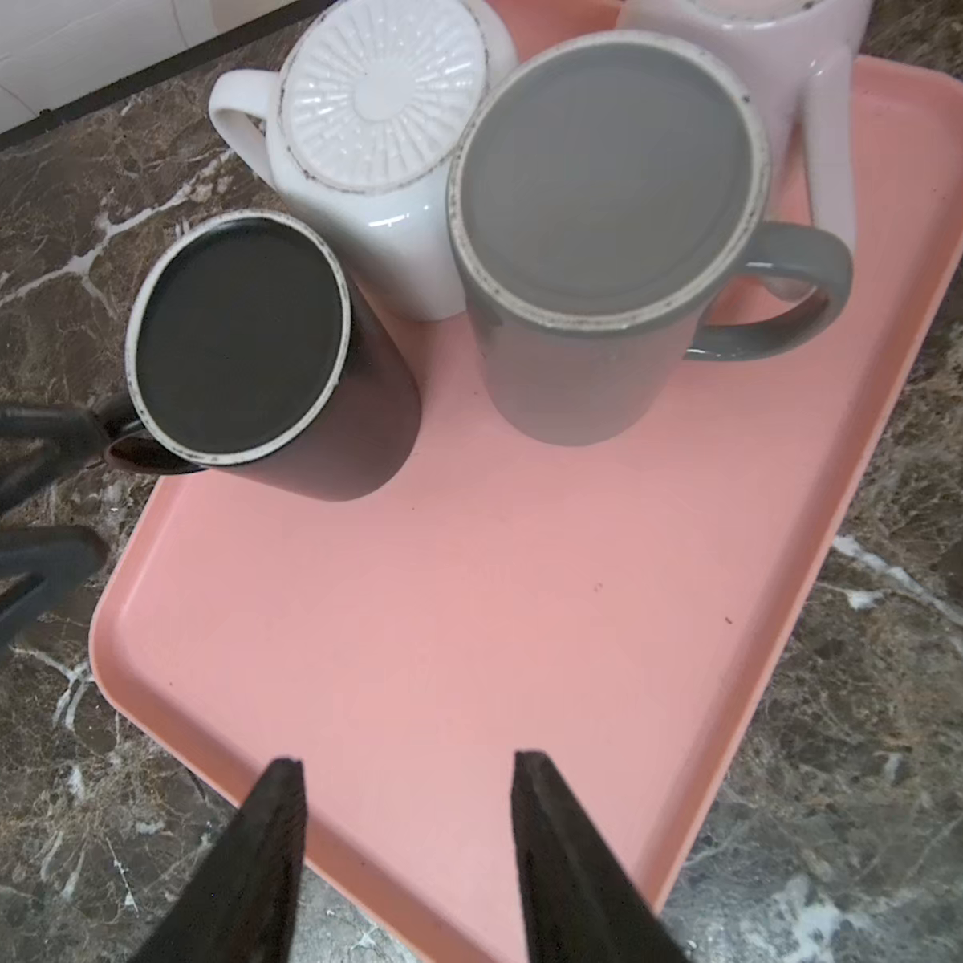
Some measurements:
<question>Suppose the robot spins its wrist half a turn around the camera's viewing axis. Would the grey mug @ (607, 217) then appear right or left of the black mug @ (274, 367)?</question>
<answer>Left</answer>
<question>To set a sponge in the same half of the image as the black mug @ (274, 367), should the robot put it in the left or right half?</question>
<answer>Left</answer>
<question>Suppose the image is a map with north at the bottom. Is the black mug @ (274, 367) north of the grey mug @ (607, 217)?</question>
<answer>Yes</answer>
